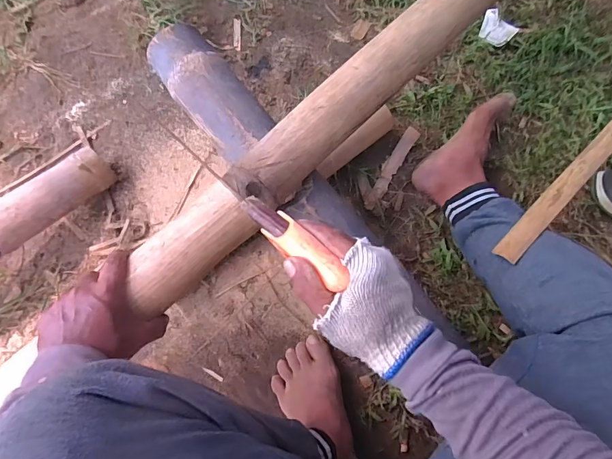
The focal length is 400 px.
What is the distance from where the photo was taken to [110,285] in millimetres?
461

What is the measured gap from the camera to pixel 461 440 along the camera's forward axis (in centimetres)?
29.9

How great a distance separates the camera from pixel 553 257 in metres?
0.51

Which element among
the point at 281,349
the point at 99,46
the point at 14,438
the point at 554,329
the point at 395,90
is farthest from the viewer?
the point at 99,46

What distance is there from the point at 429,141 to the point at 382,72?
0.817 feet

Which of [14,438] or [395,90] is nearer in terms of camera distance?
[14,438]

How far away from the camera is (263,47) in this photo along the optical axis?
86.5cm

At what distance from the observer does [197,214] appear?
19.73 inches

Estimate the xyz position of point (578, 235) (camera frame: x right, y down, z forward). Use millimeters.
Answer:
(483, 12, 670)

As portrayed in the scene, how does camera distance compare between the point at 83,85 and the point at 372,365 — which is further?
the point at 83,85

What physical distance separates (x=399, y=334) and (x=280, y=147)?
11.46 inches

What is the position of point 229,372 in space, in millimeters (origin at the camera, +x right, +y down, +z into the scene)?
(-118, 224, 636)

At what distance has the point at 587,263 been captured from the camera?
492mm

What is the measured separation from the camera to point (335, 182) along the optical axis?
725mm

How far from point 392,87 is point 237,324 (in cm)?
43.6

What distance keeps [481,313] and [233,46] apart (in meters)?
0.72

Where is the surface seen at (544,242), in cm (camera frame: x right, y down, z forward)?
(32.9, 1.8, 52.3)

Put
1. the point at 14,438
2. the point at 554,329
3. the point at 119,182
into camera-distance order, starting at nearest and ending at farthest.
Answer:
the point at 14,438 < the point at 554,329 < the point at 119,182

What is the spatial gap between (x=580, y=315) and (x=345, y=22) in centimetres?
74.8

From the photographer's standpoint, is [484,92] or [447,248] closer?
[447,248]

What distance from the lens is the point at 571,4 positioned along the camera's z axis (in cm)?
84.4

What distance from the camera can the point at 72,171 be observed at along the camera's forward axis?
701 mm

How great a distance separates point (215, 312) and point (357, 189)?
0.32m
